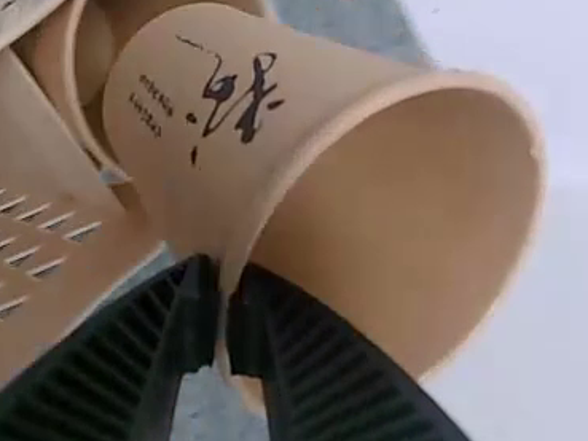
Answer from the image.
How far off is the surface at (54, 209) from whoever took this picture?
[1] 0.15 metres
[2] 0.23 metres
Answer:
2
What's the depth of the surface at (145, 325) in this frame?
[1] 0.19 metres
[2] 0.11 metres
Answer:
2
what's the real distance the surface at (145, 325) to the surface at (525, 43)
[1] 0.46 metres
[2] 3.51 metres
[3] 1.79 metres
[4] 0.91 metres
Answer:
1
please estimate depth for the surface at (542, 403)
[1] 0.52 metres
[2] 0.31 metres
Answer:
1
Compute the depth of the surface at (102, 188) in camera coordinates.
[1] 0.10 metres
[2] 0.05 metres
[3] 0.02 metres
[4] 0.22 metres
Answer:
4
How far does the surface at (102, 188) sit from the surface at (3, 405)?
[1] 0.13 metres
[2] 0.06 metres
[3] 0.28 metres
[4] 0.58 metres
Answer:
1
